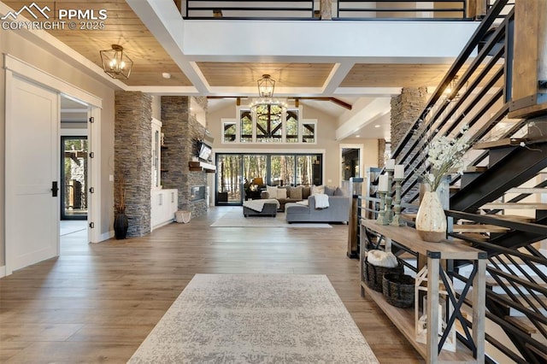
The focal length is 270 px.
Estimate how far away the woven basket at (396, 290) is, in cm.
210.2
